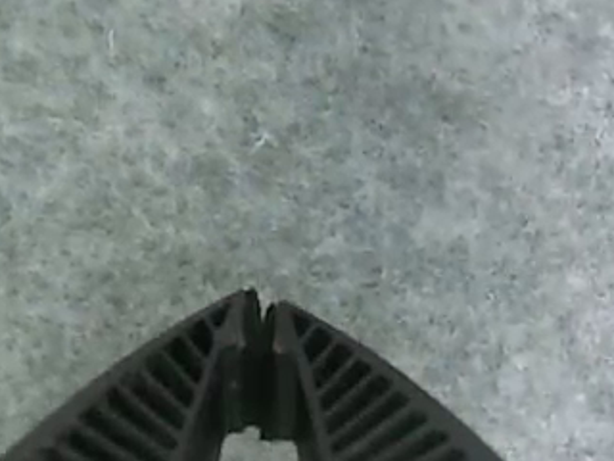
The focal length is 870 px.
Checking: how far is the spot at column 311, row 6 from my camera right now (inches)? Number only.

6.0

Could you estimate how far the spot at column 87, row 158 is from the camera (inches)? Number only.

5.4

Distance from the spot at column 87, row 158 to the spot at column 526, row 331 (inches)? Number only.

3.3

Find out if the spot at column 229, row 33 is farther than 8 in from the camera

No.

Measure the straight-line distance from the spot at column 315, row 396 to the spot at column 298, row 52. Answer in inches. Number only.

2.6

depth of the spot at column 526, row 331
Answer in inches. Number only.

6.3

What's the distance to the spot at column 169, row 446 from the camera position (inches)? Number only.

4.1

Guess how far the spot at column 315, row 396 is from the lens. Answer in inches. Number only.

4.3

